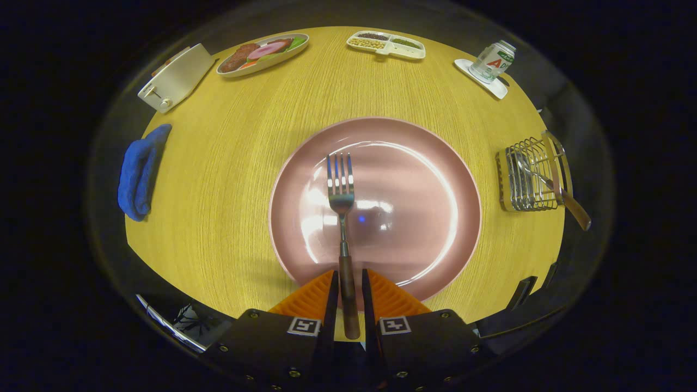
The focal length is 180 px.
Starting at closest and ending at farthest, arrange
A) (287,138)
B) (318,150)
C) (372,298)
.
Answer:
(372,298), (318,150), (287,138)

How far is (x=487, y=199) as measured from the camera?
0.181m

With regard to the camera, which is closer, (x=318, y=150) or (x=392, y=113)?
(x=318, y=150)

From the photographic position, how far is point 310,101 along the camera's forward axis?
18.8 centimetres

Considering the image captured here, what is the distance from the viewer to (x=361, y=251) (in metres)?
0.162

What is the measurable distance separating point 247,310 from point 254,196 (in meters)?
0.137

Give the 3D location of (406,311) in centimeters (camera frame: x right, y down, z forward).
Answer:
(3.0, 7.0, 7.9)

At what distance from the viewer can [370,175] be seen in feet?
0.557

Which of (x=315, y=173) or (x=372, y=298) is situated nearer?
(x=372, y=298)

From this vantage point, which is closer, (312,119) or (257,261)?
(257,261)

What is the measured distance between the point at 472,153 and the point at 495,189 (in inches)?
2.47

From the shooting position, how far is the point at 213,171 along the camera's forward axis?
17.1 cm

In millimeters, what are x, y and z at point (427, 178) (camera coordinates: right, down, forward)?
(77, -29, 170)

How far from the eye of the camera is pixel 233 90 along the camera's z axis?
0.637 ft

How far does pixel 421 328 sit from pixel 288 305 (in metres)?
0.075

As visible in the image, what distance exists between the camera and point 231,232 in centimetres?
16.4

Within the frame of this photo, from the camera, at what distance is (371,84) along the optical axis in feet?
0.647

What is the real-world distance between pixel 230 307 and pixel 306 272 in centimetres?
14.4

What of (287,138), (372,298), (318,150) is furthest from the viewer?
(287,138)

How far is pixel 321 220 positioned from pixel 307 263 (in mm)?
48

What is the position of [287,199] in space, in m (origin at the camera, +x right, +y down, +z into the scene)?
(-0.058, -0.004, 0.154)

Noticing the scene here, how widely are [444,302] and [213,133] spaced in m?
0.399

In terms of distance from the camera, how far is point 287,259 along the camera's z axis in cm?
14.0
